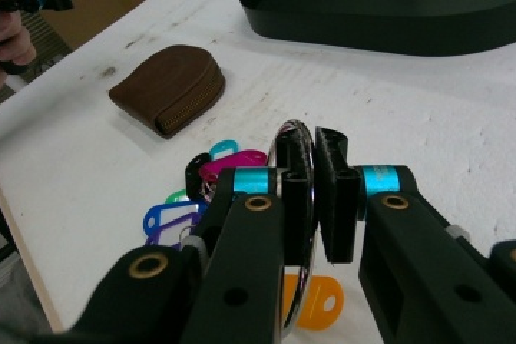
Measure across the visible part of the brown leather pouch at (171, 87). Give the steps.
Physical size ≈ 8.2 cm
Edges: (137, 118), (210, 55)
Size in pixels = √((210 - 137)² + (118 - 55)²) = 96 px
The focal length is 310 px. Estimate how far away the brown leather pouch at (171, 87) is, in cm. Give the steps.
Depth = focal length × physical size / size in pixels = 310 × 8.2 / 96 = 26.5 cm
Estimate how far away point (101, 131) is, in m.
0.311
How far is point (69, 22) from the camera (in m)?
1.555
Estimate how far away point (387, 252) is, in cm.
6.6
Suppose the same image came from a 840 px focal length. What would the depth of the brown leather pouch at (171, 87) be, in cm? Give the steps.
Depth = focal length × physical size / size in pixels = 840 × 8.2 / 96 = 71.7 cm
